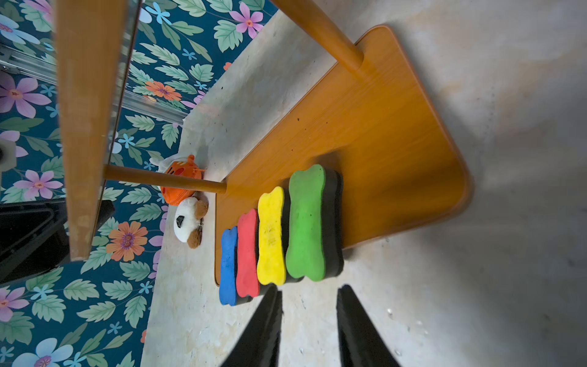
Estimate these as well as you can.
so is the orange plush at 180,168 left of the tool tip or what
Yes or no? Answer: Yes.
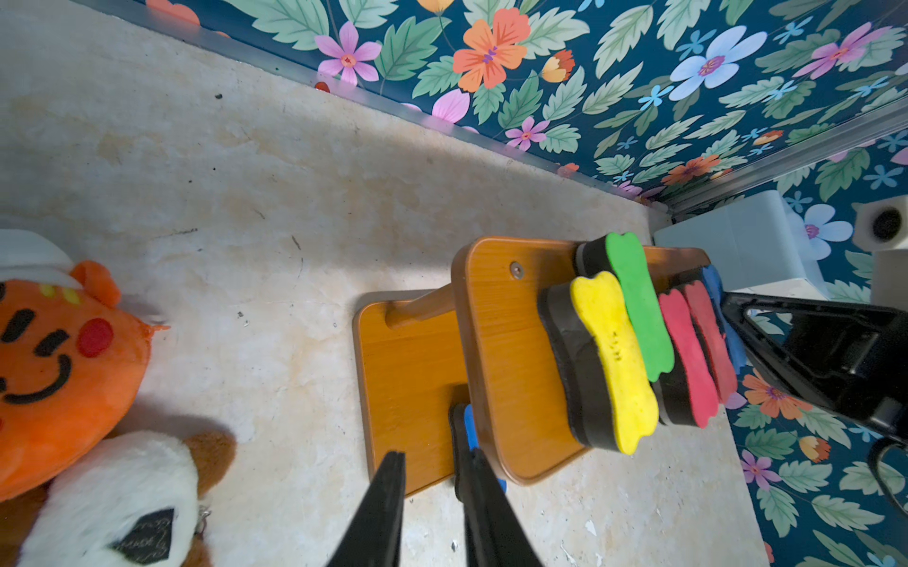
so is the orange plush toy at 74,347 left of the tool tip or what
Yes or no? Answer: Yes.
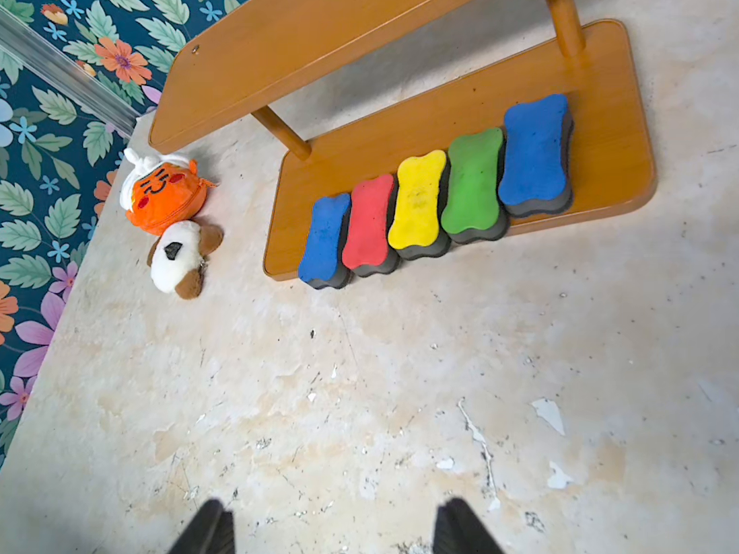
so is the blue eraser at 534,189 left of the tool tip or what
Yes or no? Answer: No.
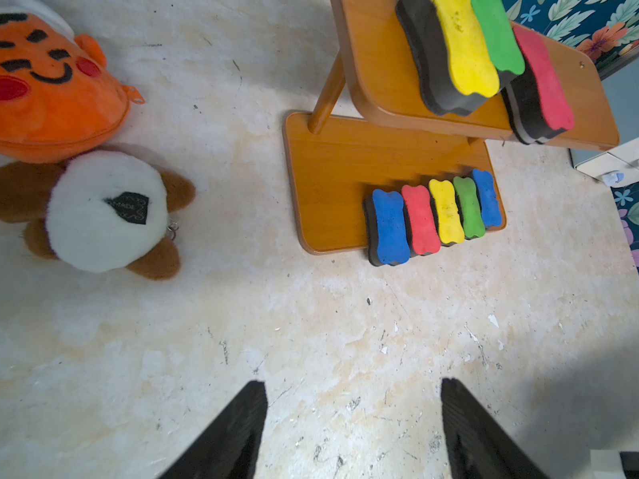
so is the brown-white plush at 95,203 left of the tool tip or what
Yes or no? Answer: Yes.
